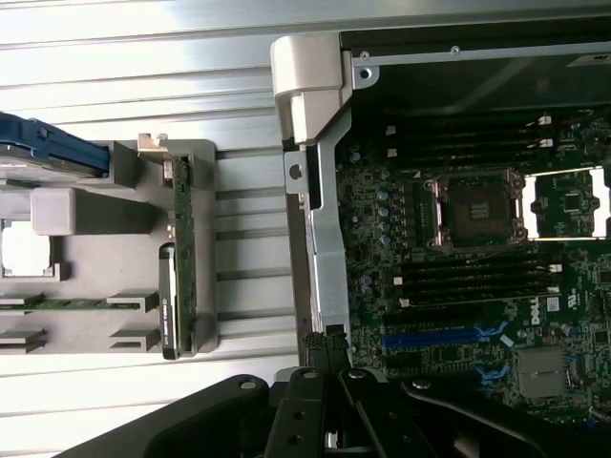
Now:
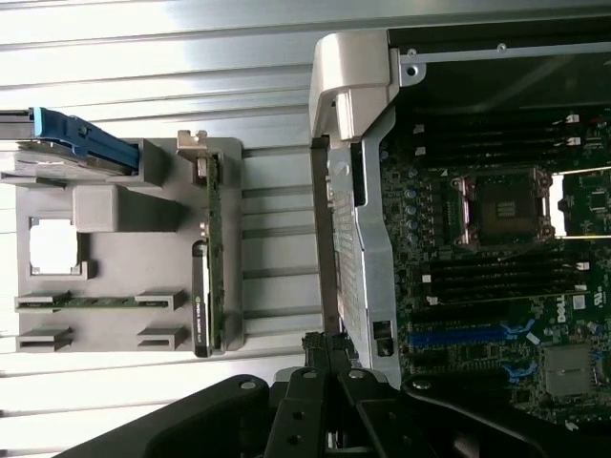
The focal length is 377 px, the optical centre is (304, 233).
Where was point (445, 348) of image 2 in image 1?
[418, 350]
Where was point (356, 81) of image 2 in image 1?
[308, 84]
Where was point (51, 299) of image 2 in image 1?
[22, 301]
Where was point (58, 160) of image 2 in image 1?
[20, 163]
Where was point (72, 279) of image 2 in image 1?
[44, 280]
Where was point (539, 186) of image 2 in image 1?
[513, 188]
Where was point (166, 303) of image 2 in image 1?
[138, 305]
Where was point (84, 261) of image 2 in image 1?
[57, 263]
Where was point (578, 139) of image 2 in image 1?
[550, 141]
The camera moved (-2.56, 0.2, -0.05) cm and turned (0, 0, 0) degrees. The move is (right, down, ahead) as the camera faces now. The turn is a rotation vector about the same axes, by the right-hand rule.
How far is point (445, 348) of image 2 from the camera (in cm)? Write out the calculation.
Same point in image 1: (418, 350)
Lens distortion: small
Corrected for the turn = (418, 350) rotated by (0, 0, 0) degrees = (418, 350)
Parallax in x = 418 - 445 = -27 px
Pixels from centre = 418 - 304 = 114 px
Depth = (focal length * move right - pixels from centre * move ahead) / parallax = (377 * (-2.56) - 114 * (-0.05)) / (-27) = (-965.12 - (-5.7)) / (-27) = -959.42 / (-27) = 35.5 cm
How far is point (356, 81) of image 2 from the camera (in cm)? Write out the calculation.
Same point in image 1: (308, 84)
Lens distortion: small
Corrected for the turn = (308, 84) rotated by (0, 0, 0) degrees = (308, 84)
Parallax in x = 308 - 356 = -48 px
Pixels from centre = 308 - 304 = 4 px
Depth = (focal length * move right - pixels from centre * move ahead) / parallax = (377 * (-2.56) - 4 * (-0.05)) / (-48) = (-965.12 - (-0.2)) / (-48) = -964.92 / (-48) = 20.1 cm
